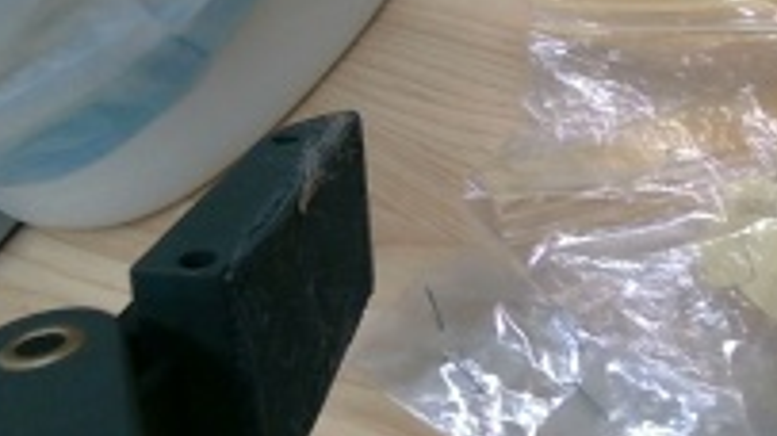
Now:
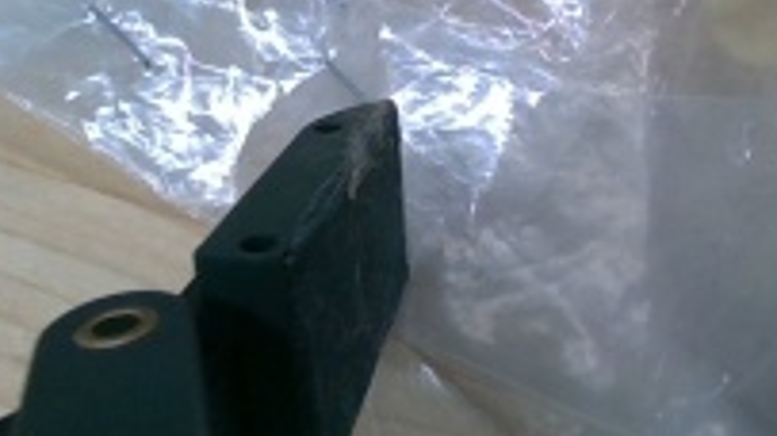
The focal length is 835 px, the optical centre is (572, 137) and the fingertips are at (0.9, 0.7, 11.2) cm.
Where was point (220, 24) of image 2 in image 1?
[517, 364]
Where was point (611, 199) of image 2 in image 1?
out of view
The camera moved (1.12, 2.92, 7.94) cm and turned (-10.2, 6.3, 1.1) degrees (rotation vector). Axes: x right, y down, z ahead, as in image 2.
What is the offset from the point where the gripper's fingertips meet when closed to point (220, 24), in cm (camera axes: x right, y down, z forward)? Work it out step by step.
In image 1: (517, 364)
Lens distortion: small
Corrected for the turn = (517, 364) rotated by (10.2, -6.3, -1.1) degrees = (430, 214)
Disparity in x = 430 - 220 = 210 px
Pixels from centre = 430 - 572 = -142 px
Depth = (focal length · move right - pixels from centre · move ahead) / disparity = (835 · 1.12 - (-142) · 7.94) / 210 = (935.2 - (-1127.48)) / 210 = 2062.68 / 210 = 9.8 cm
Right of the camera = (x - centre x) · depth / focal length = (220 - 572) · 9.8 / 835 = -4.1 cm
Down from the camera = (y - centre y) · depth / focal length = (24 - 137) · 9.8 / 835 = -1.3 cm
From the fingertips = (right, down, depth) - fingertips = (-4.1, -1.3, 9.8) - (0.9, 0.7, 11.2) = (-5.0, -2.0, -1.4) cm
Would closing now pinch that exact spot? no
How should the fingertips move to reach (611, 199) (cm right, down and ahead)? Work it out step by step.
In image 1: out of view, so can't triangulate
Depth by eye ≈ 9.2 cm
Right of the camera = (x - centre x) · depth / focal length = (611 - 572) · 9.2 / 835 = 0.4 cm
Down from the camera = (y - centre y) · depth / focal length = (199 - 137) · 9.2 / 835 = 0.7 cm
From the fingertips = (right, down, depth) - fingertips = (0.4, 0.7, 9.2) - (0.9, 0.7, 11.2) = (-0.5, 0.0, -2.0) cm
Would closing now pinch that exact spot? yes
